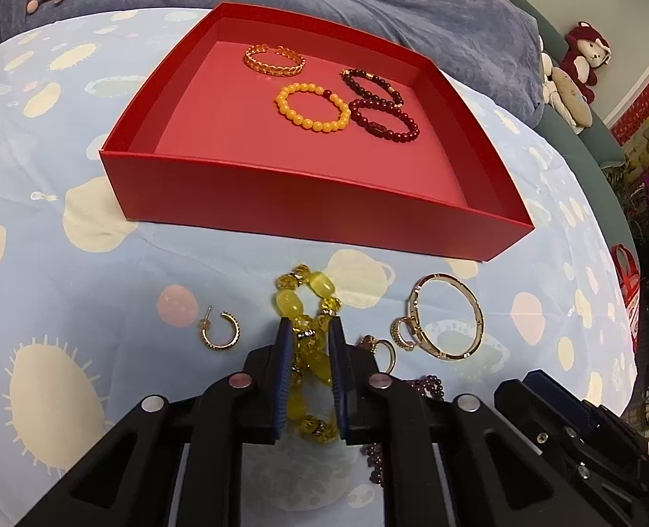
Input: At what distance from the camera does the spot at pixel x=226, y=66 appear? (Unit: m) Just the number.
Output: 0.204
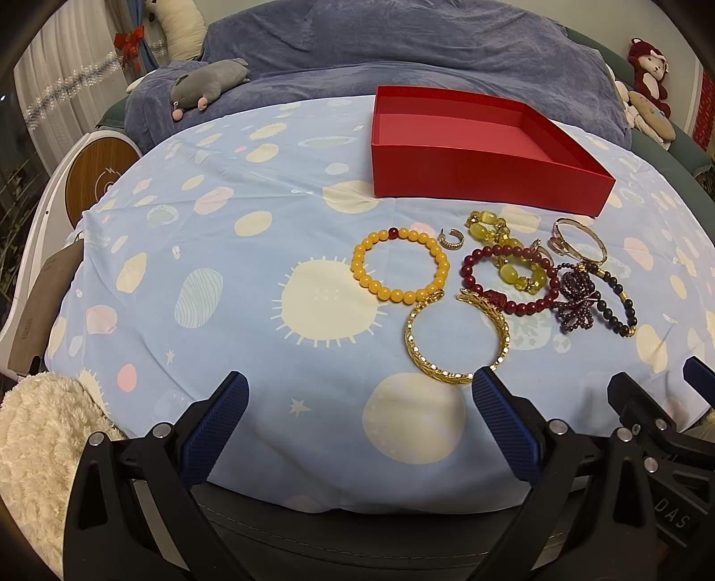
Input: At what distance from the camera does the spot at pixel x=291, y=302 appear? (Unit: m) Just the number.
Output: 0.164
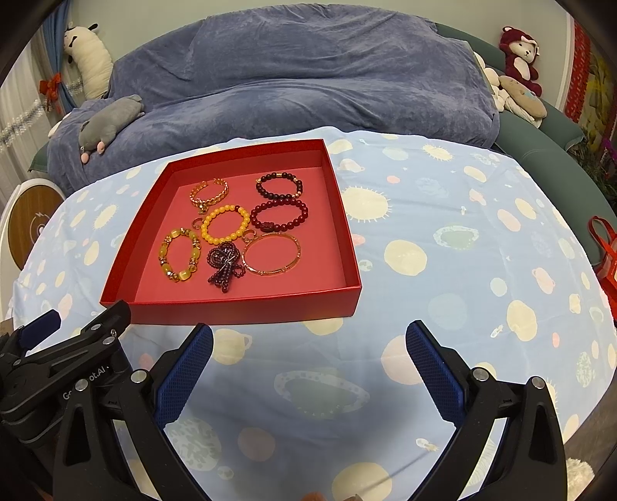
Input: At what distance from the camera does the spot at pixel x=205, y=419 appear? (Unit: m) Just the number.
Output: 0.149
